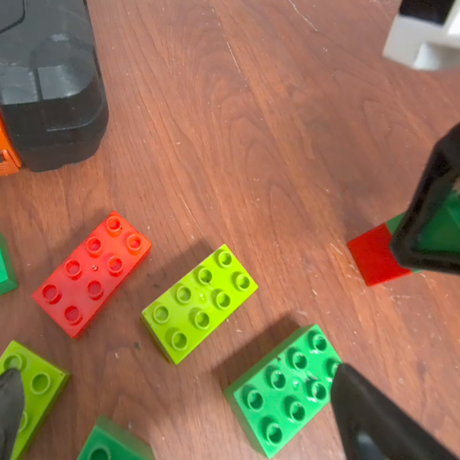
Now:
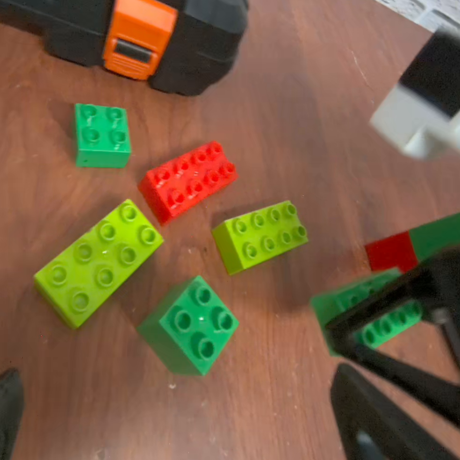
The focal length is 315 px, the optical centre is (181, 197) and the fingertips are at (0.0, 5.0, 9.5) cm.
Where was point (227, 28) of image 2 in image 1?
[65, 93]
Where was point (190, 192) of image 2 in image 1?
[92, 295]
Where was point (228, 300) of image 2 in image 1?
[176, 399]
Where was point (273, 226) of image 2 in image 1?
[205, 292]
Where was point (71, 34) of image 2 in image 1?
out of view
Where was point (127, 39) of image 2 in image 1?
out of view
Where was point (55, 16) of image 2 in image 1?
out of view
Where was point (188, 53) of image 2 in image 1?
[38, 136]
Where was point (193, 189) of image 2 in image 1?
[94, 290]
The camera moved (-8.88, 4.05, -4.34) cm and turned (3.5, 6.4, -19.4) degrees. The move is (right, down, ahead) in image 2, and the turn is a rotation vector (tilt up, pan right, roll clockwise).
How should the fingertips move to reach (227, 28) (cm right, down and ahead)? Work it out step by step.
Match in image 1: (65, 93)
Lens distortion: small
With the camera's turn undone = (65, 93) rotated by (-3.5, -6.4, 19.4) degrees = (67, 71)
Shift in x = 67 - 227 = -160 px
Pixels from centre = 67 - 181 = -114 px
Depth = (focal length * move right - pixels from centre * move ahead) / shift = (315 * (-8.88) - (-114) * (-4.34)) / (-160) = (-2797.2 - 494.76) / (-160) = -3291.96 / (-160) = 20.6 cm
Right of the camera: about 3.0 cm
Down from the camera: about -10.3 cm
From the fingertips = (right, down, depth) - fingertips = (3.0, -10.3, 20.6) - (0.0, 5.0, 9.5) = (3.0, -15.3, 11.1) cm
Between the fingers? no
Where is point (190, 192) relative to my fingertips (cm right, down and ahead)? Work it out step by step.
Match in image 1: (92, 295)
Lens distortion: small
With the camera's turn undone = (92, 295) rotated by (-3.5, -6.4, 19.4) degrees = (18, 277)
Shift in x = 18 - 190 = -172 px
Pixels from centre = 18 - 181 = -163 px
Depth = (focal length * move right - pixels from centre * move ahead) / shift = (315 * (-8.88) - (-163) * (-4.34)) / (-172) = (-2797.2 - 707.42) / (-172) = -3504.62 / (-172) = 20.4 cm
Right of the camera = (x - centre x) * depth / focal length = (190 - 181) * 20.4 / 315 = 0.6 cm
Down from the camera = (y - centre y) * depth / focal length = (192 - 197) * 20.4 / 315 = -0.3 cm
From the fingertips = (right, down, depth) - fingertips = (0.6, -0.3, 20.4) - (0.0, 5.0, 9.5) = (0.6, -5.3, 10.9) cm
Between the fingers? no
